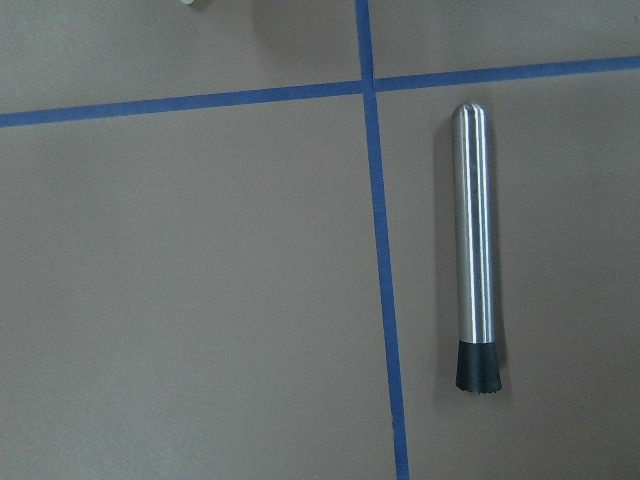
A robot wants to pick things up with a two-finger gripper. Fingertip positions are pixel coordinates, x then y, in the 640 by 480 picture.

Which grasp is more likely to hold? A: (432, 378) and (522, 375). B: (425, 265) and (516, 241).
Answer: B

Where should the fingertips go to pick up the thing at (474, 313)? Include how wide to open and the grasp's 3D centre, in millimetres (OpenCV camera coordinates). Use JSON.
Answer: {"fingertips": [[439, 247], [500, 246]], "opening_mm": 46, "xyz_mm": [113, 3, 351]}

